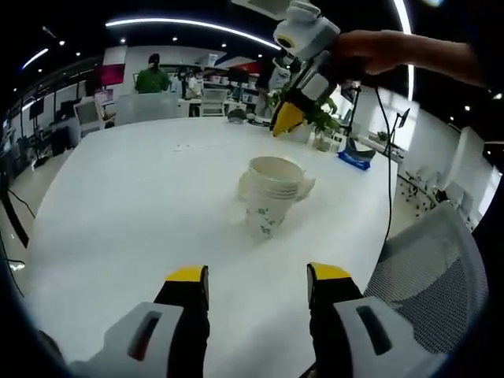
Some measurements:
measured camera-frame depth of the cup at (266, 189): 19cm.
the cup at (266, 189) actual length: 12cm.
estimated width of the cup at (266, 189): 6cm.
